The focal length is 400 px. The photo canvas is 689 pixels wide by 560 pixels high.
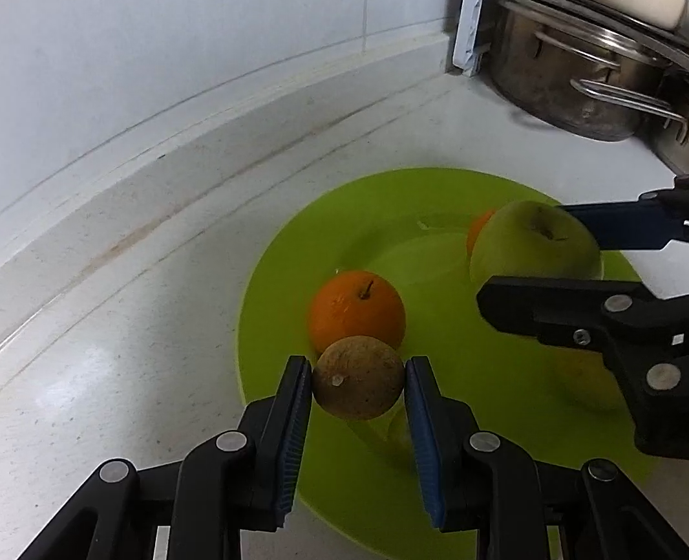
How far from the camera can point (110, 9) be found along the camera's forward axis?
0.141 meters

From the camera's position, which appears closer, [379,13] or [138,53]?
[138,53]

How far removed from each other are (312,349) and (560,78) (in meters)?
0.319

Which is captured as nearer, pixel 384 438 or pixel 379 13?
pixel 384 438

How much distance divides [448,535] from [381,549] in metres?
0.025

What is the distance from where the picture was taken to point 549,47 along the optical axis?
0.277 m

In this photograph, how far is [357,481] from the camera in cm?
13.3

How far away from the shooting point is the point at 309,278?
19.1 centimetres

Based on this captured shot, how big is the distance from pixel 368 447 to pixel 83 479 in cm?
13.2

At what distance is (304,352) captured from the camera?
0.546 ft

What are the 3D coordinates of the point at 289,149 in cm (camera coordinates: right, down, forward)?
(-4.1, -9.7, 28.5)

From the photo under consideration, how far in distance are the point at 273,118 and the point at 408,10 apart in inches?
7.25

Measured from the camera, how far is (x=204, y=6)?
18.1 cm

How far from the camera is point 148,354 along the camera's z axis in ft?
0.590

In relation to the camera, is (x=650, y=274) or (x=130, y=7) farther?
(x=650, y=274)

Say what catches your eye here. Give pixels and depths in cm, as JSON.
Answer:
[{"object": "green plate", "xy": [298, 241], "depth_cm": 20.0}, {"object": "white counter", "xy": [117, 345], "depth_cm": 18.1}, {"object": "small brown fruit", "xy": [358, 377], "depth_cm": 11.2}]

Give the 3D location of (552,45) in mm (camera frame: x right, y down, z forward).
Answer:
(183, -207, 272)

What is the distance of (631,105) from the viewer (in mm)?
245
